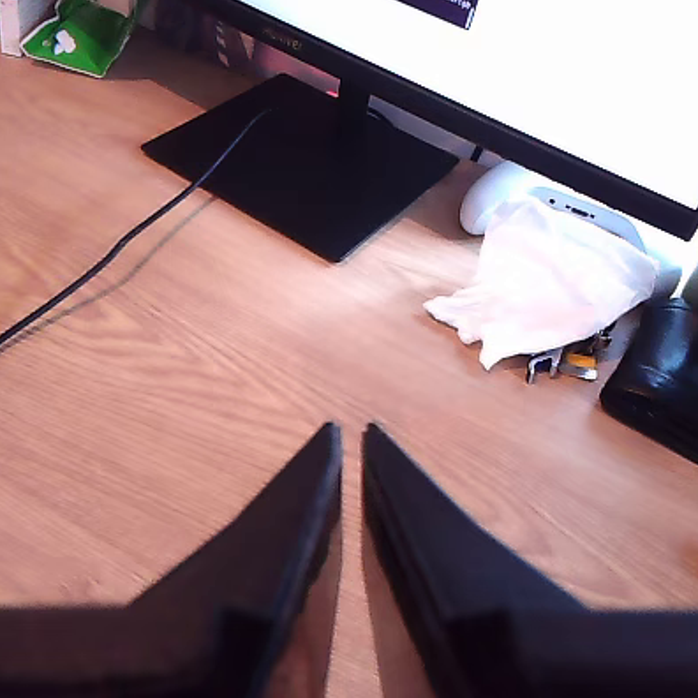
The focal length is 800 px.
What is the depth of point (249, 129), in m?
0.637
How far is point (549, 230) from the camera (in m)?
0.500
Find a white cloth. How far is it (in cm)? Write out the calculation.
Pixel: (559, 279)
Edge pixels: (485, 367), (594, 226)
Span in the image = sqrt((594 - 485)^2 + (367 - 226)^2) = 178 px
Real span: about 11.1 cm
Depth = focal length * real span / span in the image = 800 * 11.1 / 178 = 49.9 cm
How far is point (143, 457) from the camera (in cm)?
40.2
